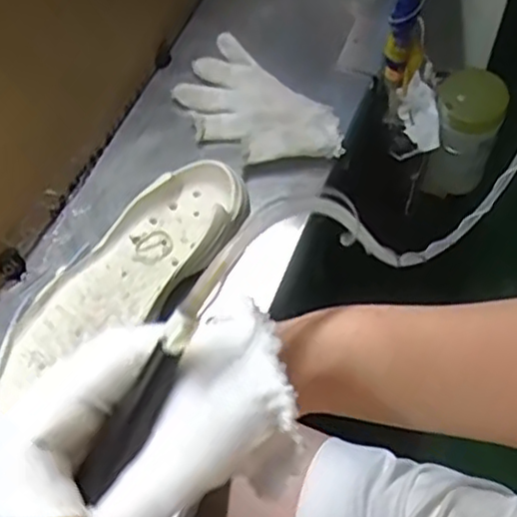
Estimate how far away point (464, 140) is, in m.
0.786
